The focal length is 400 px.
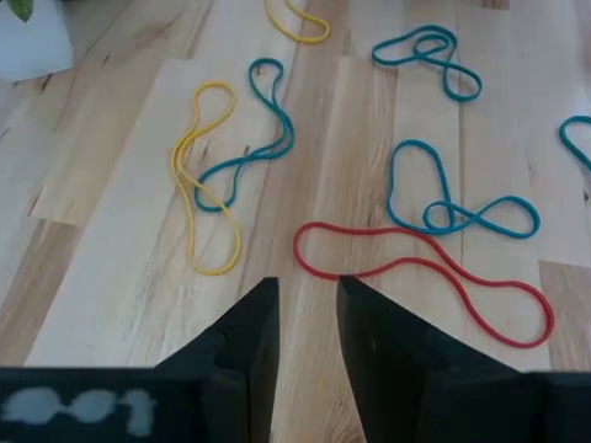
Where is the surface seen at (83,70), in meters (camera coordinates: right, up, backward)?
(-0.161, 0.114, -0.294)

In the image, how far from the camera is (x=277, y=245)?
23.3cm

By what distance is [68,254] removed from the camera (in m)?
0.23

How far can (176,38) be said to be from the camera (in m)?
0.31

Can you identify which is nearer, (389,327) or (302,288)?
(389,327)

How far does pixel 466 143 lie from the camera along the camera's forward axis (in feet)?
0.89

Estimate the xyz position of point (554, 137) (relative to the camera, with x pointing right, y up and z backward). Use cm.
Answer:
(17.6, 5.7, -27.8)

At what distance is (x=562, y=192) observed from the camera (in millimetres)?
257

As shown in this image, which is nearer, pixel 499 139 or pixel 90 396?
pixel 90 396

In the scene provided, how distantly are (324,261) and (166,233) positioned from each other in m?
0.09

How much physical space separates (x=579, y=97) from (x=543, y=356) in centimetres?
19.6

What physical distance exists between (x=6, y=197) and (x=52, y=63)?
0.11m

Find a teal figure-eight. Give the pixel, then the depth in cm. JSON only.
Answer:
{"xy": [458, 213], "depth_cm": 24.7}

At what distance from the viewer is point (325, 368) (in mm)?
202

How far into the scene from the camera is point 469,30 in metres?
0.33

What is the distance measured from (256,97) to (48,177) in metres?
0.15

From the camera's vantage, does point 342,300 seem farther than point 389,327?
Yes

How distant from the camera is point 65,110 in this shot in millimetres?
275
